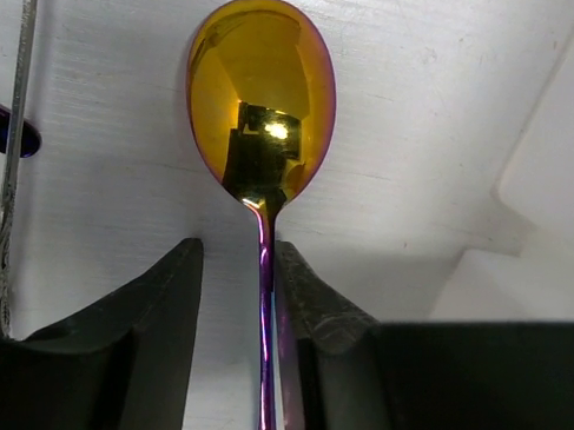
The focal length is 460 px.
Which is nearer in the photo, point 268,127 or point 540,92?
point 268,127

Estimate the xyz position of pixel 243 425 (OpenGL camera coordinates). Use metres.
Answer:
(-0.018, -0.087, -0.192)

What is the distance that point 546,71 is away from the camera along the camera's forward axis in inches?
5.79

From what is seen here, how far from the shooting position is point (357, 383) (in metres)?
0.043

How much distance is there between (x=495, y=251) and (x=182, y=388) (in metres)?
0.123

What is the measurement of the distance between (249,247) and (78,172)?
0.192 feet

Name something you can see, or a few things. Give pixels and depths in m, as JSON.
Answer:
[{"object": "table", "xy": [415, 30], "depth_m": 0.133}, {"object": "purple-handled spoon", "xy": [263, 99], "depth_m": 0.119}]

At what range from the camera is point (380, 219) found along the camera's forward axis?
6.29 inches

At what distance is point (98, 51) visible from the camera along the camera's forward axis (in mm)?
117

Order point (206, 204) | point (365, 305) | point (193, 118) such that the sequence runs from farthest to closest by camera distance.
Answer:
point (365, 305)
point (206, 204)
point (193, 118)

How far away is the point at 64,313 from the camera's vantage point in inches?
5.95

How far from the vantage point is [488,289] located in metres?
0.159

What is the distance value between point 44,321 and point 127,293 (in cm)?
7.5

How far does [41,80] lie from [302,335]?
0.097 metres

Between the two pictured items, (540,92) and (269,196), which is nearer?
(269,196)

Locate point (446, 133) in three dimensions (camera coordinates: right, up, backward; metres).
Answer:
(0.050, 0.026, -0.150)

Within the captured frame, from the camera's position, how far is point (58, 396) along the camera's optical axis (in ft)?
0.163

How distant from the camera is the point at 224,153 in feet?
0.401
